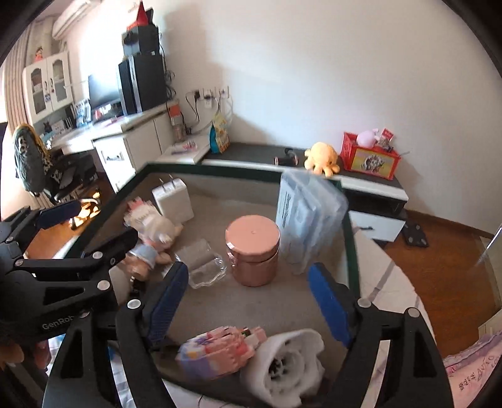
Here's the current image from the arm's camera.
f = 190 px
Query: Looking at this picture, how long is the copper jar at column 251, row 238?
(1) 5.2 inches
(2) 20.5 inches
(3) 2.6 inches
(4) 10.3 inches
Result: (3)
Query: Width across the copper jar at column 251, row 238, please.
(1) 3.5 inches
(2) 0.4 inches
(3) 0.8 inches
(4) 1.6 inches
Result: (4)
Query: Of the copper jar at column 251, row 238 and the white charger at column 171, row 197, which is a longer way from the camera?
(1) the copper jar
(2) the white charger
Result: (2)
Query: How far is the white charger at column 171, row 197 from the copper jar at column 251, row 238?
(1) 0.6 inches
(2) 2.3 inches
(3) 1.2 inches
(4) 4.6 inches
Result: (4)
